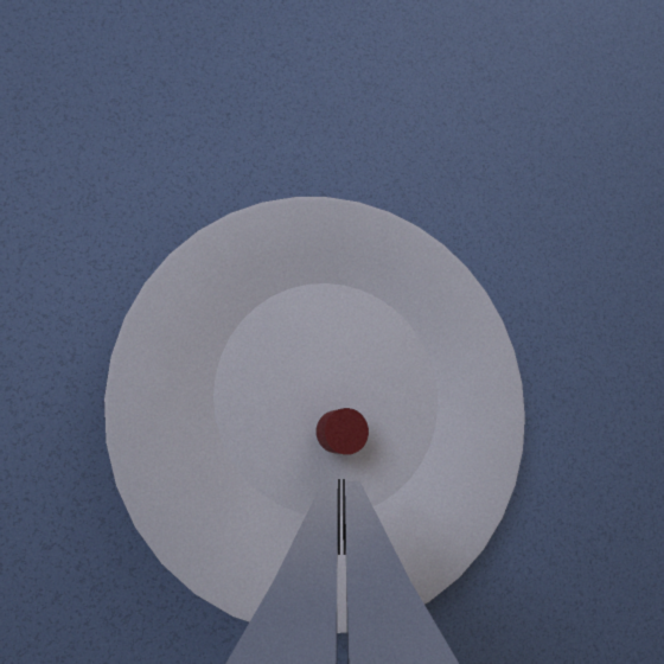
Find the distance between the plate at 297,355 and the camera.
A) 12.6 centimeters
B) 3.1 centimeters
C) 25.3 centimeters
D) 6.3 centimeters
C) 25.3 centimeters
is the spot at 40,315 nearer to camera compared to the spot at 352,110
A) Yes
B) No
A) Yes
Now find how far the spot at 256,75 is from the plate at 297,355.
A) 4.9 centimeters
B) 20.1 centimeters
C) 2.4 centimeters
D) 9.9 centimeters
B) 20.1 centimeters
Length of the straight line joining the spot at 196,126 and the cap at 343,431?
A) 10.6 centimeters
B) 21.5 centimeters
B) 21.5 centimeters
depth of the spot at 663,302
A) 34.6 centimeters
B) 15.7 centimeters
A) 34.6 centimeters
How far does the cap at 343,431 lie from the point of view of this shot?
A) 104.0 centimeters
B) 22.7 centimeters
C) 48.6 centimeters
B) 22.7 centimeters
